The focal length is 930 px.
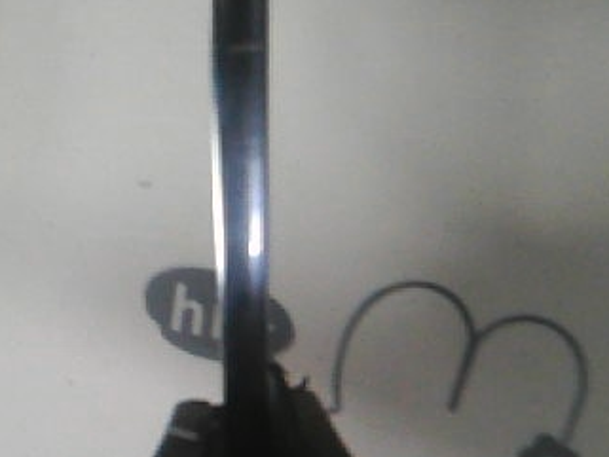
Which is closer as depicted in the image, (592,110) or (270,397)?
(270,397)

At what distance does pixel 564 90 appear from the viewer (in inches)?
7.28

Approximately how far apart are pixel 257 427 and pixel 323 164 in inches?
3.41

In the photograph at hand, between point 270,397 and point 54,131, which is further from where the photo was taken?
point 54,131

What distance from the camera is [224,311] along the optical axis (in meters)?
0.12

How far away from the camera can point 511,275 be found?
0.621ft

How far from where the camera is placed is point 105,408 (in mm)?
197

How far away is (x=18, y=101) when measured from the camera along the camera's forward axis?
0.19m

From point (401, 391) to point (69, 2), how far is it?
0.10 metres

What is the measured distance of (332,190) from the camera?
0.623 ft

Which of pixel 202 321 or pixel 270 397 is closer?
pixel 270 397

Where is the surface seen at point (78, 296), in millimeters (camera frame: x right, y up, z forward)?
(-48, -14, 195)

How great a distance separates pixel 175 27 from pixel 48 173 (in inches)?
1.60

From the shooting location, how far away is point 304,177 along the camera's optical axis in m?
0.19

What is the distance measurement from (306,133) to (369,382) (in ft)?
0.17

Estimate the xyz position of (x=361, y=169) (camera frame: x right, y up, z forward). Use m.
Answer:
(0.011, 0.012, 0.189)

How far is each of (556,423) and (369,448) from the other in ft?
0.12

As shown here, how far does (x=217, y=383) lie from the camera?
0.20m

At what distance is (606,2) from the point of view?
0.18 metres

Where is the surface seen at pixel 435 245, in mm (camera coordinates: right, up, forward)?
(26, -3, 190)

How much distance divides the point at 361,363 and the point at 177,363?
0.04 metres
